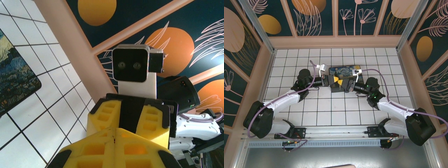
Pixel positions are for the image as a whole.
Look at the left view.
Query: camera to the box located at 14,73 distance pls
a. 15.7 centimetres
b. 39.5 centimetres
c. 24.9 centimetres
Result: c. 24.9 centimetres
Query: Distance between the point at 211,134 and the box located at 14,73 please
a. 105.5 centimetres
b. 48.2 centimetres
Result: b. 48.2 centimetres
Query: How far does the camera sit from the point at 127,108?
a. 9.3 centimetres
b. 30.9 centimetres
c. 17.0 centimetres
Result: c. 17.0 centimetres
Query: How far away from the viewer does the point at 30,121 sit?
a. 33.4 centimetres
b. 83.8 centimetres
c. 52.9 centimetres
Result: a. 33.4 centimetres
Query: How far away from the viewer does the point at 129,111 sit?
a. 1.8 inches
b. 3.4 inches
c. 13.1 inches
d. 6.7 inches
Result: d. 6.7 inches
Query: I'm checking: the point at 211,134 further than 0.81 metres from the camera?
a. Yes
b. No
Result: b. No
